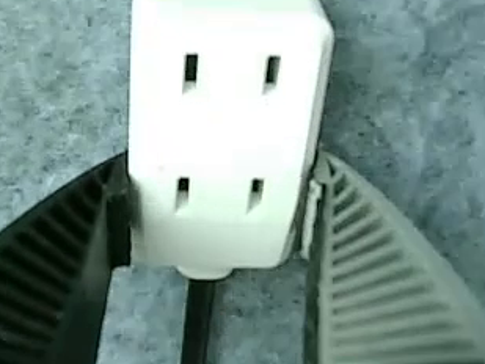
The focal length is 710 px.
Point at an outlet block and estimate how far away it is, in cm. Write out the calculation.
Location: (229, 112)
Edges: (129, 123), (319, 128)
Size in pixels = sqrt((319 - 129)^2 + (128 - 123)^2) = 190 px
Real size: about 3.0 cm
Distance = focal length * real size / size in pixels = 710 * 3.0 / 190 = 11.2 cm
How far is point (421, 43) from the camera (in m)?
0.122
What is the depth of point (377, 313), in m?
0.090
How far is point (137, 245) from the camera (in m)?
0.125
